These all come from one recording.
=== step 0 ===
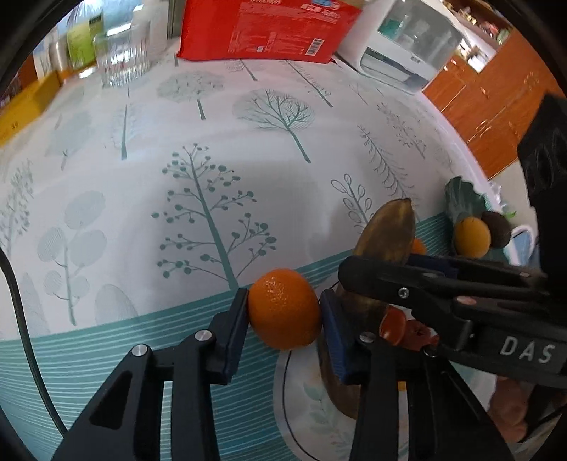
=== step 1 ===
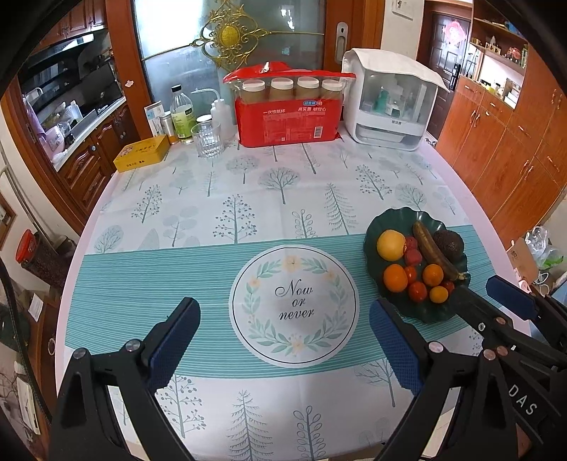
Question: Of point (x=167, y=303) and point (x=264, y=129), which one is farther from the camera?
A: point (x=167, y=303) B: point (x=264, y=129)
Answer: B

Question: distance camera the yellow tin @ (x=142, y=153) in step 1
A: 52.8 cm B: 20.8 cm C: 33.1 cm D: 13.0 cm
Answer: A

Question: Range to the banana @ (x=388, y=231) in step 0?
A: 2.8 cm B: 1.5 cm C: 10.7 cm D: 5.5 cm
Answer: C

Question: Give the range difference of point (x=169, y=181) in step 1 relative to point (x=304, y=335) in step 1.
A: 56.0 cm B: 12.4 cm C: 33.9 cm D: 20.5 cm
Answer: D

